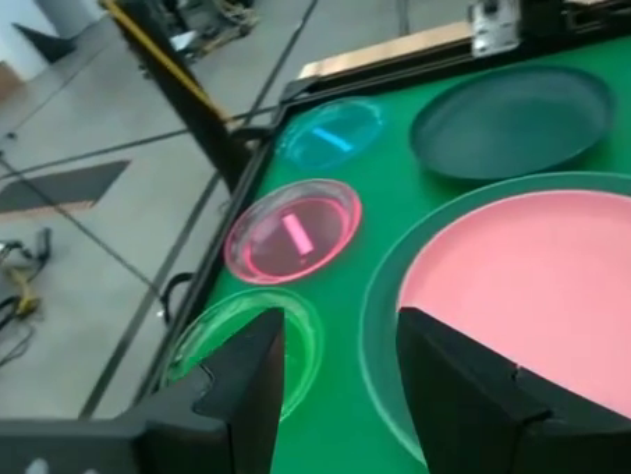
Query: lateral offset of the small pink plate near (574, 276) from the gripper fingers?
Result: It's 17.4 cm to the right.
Query: After going 34 cm forward, am I still short of the small pink plate near (574, 276)? Yes or no?
Result: No.
